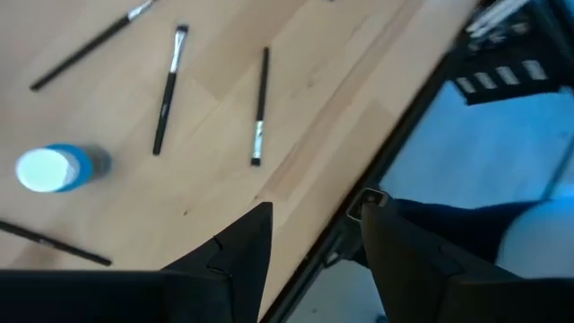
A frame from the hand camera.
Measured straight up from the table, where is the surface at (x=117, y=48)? Roughly 0.0 centimeters.
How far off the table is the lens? Roughly 31.7 centimeters.
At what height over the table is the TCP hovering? Roughly 21.9 centimeters.
